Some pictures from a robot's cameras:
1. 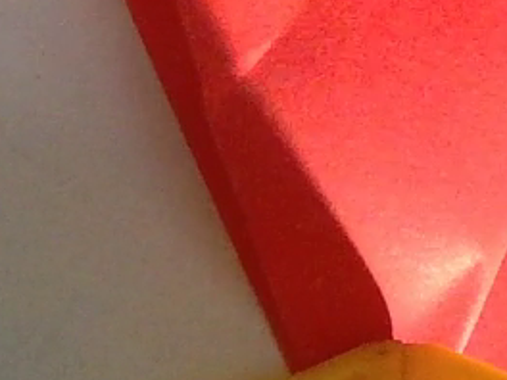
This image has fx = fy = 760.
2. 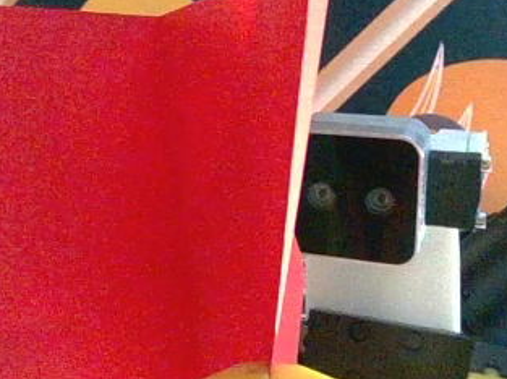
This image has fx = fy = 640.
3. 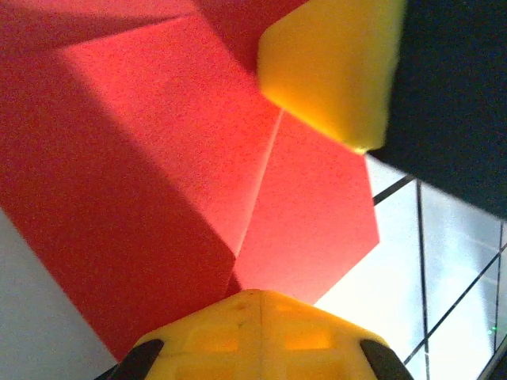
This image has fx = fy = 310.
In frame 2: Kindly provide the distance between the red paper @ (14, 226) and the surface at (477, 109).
23.1 inches

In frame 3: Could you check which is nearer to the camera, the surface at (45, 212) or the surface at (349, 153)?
The surface at (45, 212)

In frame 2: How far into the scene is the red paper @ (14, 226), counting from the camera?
6.2 inches

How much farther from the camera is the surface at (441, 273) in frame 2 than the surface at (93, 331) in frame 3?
5.2 inches

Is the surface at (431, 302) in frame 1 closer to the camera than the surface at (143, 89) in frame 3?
No

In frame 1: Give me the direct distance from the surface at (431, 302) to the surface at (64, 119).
1.9 inches

